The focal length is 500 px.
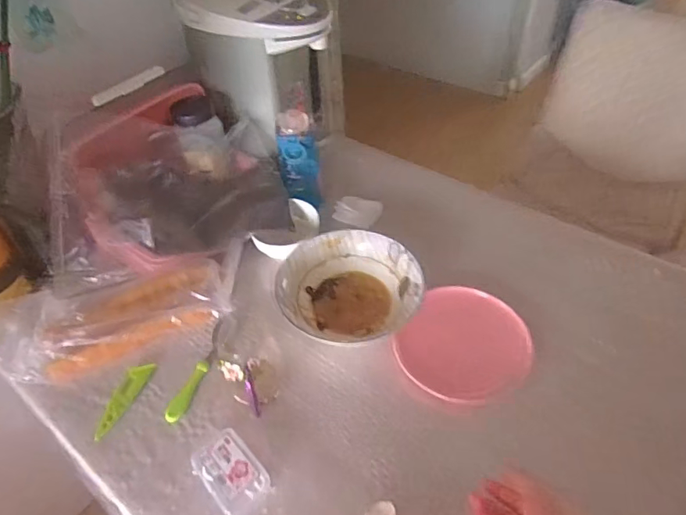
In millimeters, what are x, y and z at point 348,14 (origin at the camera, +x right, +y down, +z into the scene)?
(25, -1098, 2201)

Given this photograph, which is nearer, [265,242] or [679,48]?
[265,242]

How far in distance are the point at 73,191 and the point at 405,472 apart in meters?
0.618

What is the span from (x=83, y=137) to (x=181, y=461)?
48.7cm

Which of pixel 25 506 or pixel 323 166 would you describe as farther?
pixel 25 506

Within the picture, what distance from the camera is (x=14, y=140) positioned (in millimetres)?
694

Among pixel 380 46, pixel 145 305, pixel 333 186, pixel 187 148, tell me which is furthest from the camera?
pixel 380 46

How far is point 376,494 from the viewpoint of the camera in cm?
57.5

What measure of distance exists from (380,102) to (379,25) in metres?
0.392

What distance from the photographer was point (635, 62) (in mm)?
1158

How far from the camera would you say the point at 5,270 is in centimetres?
77.6

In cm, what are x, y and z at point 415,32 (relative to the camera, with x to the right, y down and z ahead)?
(34.2, -107.0, 232.8)

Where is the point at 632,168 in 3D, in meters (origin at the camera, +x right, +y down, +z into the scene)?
(0.725, -0.224, 1.254)

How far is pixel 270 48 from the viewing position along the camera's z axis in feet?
2.549

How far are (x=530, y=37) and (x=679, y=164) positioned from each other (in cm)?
146.2

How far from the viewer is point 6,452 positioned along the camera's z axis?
1.138m

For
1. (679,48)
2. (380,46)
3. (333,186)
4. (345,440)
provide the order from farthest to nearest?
(380,46) > (679,48) > (333,186) > (345,440)

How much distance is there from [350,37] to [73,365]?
2.019 m

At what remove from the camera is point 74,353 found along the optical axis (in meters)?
0.687

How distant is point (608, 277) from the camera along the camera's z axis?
0.814 m

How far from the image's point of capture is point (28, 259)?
79.9 centimetres

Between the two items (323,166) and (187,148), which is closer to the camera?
(187,148)

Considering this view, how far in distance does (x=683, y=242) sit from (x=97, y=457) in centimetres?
134.5
